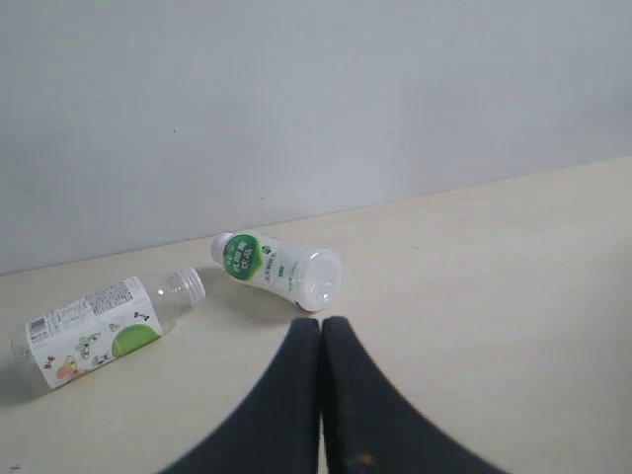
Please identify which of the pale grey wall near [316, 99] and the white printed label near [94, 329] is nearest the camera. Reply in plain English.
Between the pale grey wall near [316, 99] and the white printed label near [94, 329], the one closer to the camera is the white printed label.
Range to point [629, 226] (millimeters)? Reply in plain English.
In camera coordinates, point [629, 226] has a depth of 522 mm.
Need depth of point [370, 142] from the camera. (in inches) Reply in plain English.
The range from the camera to point [370, 142] is 25.9 in.
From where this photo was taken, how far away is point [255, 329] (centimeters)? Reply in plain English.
Seen from the camera, point [255, 329] lies at a depth of 49.6 cm.
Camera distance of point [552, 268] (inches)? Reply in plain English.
In camera coordinates, point [552, 268] has a depth of 19.1 in.
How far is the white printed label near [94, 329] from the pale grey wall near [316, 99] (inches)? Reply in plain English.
A string stretched from the white printed label near [94, 329] to the pale grey wall near [316, 99] would measure 14.7 in.
